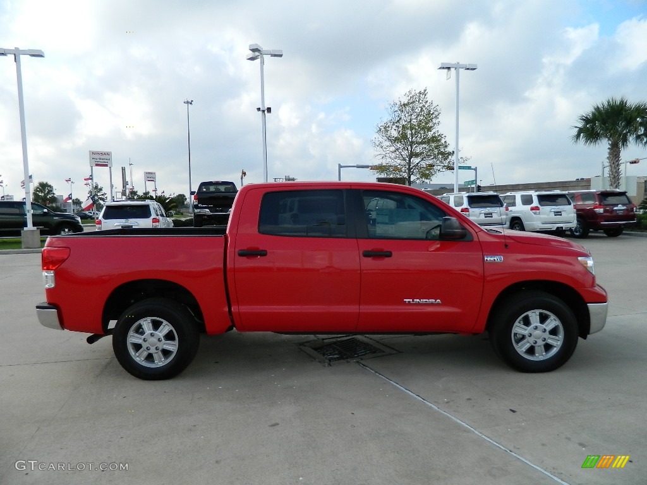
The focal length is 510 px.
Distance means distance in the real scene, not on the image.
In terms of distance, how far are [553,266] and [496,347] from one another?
92cm

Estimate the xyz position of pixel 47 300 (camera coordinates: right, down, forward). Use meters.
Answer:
(-2.57, 0.54, 4.75)

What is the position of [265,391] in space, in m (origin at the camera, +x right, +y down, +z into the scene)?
(-0.51, 1.31, 4.46)

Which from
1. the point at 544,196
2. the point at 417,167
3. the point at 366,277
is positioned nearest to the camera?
the point at 366,277

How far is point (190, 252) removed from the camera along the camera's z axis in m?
4.61

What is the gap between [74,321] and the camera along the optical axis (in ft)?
15.4

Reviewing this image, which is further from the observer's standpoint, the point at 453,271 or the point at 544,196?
the point at 544,196

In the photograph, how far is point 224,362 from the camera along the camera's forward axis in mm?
5293

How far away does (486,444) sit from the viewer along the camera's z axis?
347cm

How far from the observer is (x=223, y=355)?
5.50m

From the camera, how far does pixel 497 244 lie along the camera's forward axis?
15.4 ft

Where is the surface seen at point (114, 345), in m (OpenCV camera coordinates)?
(-1.91, 0.95, 4.66)

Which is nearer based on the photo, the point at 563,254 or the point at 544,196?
the point at 563,254

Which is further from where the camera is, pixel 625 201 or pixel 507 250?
pixel 625 201

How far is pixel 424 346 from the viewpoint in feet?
18.9

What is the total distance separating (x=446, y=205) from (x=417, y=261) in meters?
0.59

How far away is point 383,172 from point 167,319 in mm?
29376

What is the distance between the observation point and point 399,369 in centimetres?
496

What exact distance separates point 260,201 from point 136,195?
37.6 m

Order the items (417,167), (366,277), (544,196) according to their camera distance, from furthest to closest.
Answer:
(417,167) → (544,196) → (366,277)

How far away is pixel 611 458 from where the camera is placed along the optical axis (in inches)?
129

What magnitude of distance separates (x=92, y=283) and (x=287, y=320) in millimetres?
1801

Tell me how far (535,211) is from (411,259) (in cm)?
1556
